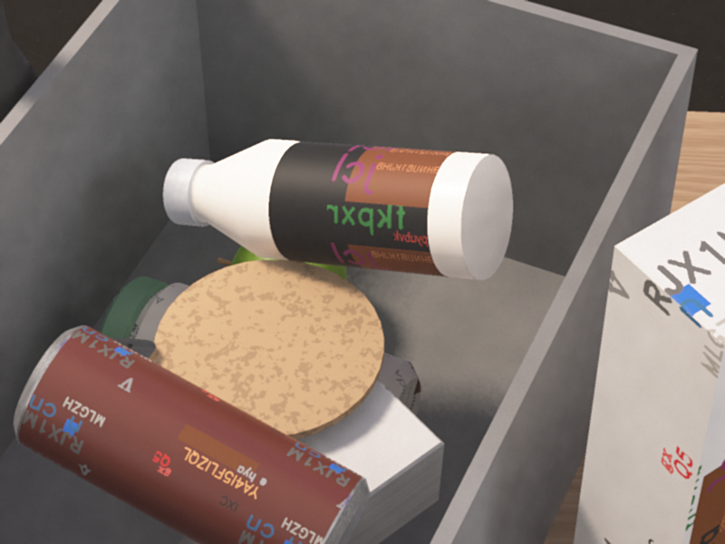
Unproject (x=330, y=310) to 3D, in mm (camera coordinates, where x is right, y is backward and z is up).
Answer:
(-14, -824, -17)

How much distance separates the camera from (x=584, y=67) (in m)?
0.883

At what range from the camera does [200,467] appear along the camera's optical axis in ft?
2.359

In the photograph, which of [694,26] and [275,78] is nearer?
[275,78]

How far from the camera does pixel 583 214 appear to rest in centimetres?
95.1

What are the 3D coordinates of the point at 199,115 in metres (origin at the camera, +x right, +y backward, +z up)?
(-0.086, -1.012, 0.083)

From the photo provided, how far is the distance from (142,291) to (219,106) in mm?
147

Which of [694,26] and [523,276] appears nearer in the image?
[523,276]

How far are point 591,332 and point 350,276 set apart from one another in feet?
0.648

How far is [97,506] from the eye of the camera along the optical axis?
35.20 inches

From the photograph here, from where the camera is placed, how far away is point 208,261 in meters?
0.997

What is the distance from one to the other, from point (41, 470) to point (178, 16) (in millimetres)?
232

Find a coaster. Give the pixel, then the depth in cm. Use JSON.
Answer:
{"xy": [275, 343], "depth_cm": 81.2}

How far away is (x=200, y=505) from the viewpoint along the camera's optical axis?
2.362 ft

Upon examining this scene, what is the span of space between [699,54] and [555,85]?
0.550 m

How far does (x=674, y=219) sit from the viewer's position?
62.8 centimetres

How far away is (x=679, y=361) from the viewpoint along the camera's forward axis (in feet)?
2.036
